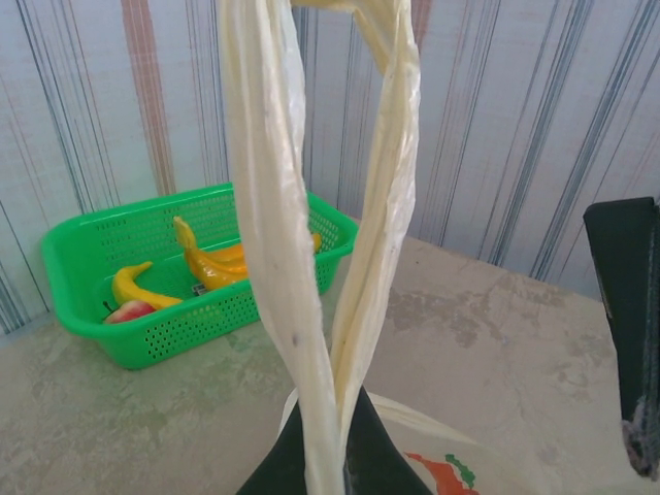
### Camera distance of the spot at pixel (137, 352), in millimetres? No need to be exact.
431 mm

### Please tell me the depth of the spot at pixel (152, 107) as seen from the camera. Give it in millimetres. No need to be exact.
600 mm

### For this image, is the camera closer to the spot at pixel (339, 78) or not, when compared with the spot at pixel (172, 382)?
nope

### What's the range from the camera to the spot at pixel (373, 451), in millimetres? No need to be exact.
66 mm

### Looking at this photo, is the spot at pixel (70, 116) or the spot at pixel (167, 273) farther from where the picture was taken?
the spot at pixel (167, 273)

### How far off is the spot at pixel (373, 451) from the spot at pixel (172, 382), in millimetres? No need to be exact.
440 mm

